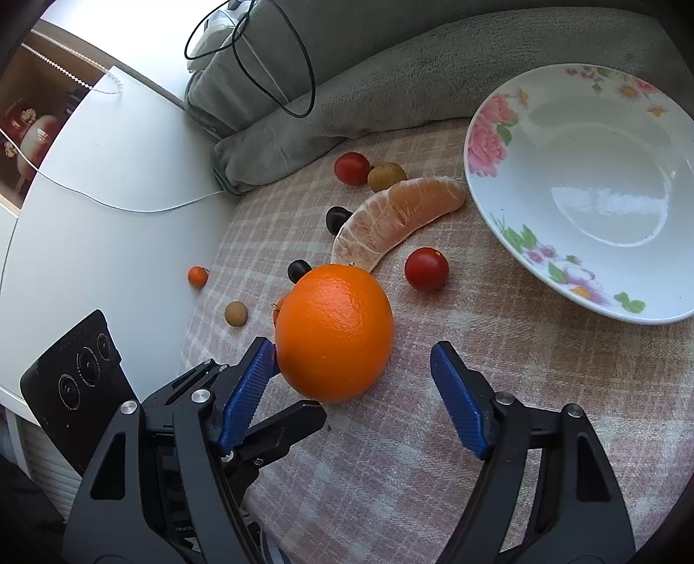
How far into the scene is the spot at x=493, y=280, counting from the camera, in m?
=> 0.129 m
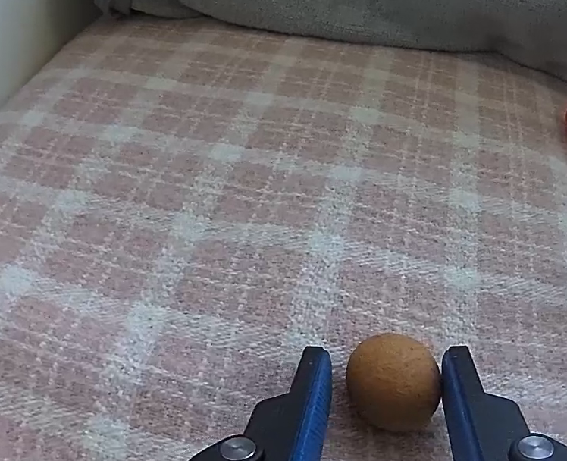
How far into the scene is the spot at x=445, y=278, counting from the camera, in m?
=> 0.150 m
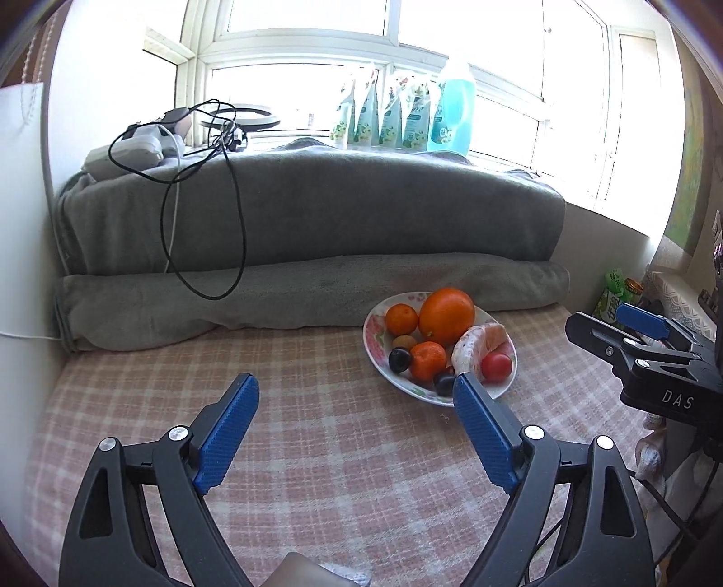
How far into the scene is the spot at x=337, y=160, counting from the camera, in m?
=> 0.282 m
